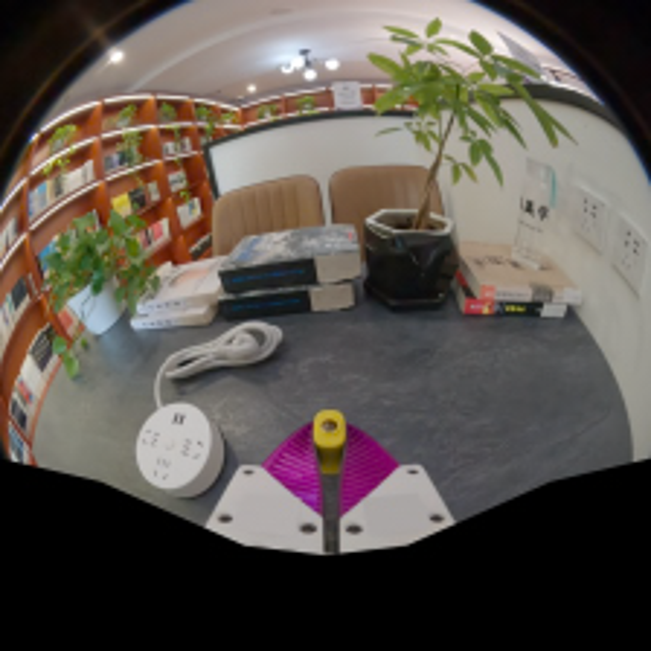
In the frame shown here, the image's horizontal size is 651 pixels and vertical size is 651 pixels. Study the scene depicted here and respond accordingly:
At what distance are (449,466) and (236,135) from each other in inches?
61.84

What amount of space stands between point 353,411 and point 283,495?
6.62 inches

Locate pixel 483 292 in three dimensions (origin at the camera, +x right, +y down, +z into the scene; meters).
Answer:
(0.211, -0.044, 0.291)

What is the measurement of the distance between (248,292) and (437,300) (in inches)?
10.55

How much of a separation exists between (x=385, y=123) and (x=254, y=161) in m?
0.737

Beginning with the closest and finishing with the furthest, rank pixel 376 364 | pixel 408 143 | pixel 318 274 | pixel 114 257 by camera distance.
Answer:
pixel 376 364 → pixel 318 274 → pixel 114 257 → pixel 408 143

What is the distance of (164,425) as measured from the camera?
0.680 ft

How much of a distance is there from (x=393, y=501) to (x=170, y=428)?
229 mm

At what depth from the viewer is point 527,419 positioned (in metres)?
0.183

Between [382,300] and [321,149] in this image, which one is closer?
[382,300]

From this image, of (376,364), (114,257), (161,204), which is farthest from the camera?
(161,204)

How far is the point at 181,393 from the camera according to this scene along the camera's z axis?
0.280 meters

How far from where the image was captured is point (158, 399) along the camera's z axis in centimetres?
24.7

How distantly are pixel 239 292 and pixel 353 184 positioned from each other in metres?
0.642

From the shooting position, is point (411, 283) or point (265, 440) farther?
point (411, 283)

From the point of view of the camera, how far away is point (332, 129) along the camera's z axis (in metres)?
1.029

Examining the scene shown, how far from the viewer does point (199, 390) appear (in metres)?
0.282

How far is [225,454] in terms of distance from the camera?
21.4cm

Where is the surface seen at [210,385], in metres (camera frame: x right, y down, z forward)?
(-0.143, 0.075, 0.287)

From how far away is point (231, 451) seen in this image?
8.51 inches

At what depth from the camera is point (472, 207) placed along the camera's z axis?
72.1 centimetres

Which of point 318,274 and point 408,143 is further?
point 408,143

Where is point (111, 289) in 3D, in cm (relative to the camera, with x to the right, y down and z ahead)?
(-52.4, -8.7, 44.5)
